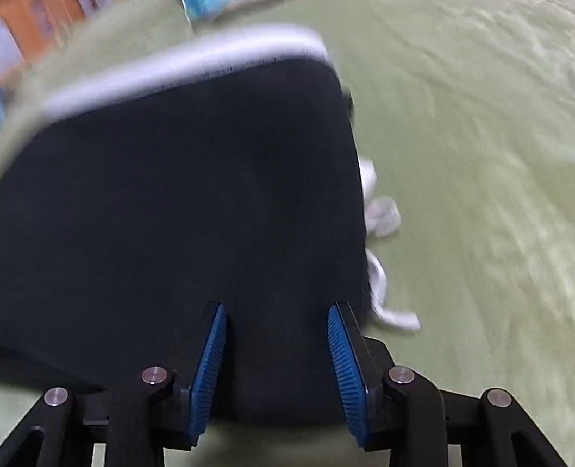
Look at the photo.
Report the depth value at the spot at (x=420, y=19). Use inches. 15 inches
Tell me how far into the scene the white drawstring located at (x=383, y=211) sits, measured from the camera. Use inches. 8 inches
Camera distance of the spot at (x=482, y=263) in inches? 7 inches
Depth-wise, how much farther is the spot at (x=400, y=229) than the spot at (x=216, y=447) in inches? 2 inches
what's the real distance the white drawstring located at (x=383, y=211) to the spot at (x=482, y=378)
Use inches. 4 inches
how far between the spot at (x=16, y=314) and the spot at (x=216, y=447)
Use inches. 5 inches
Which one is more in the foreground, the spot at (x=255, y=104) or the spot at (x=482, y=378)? The spot at (x=482, y=378)
